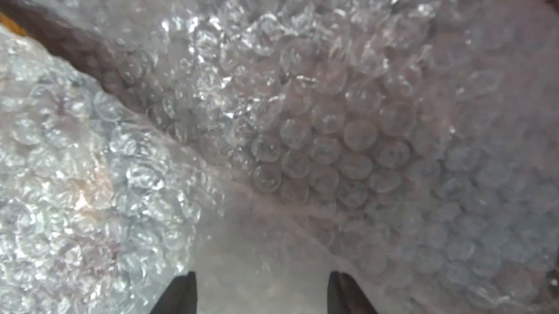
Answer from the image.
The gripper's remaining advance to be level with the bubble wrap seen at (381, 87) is 4.2 cm.
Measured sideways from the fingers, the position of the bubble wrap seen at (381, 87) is 4.3 cm right.
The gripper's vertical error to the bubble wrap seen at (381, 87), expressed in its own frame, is 4.5 cm up.
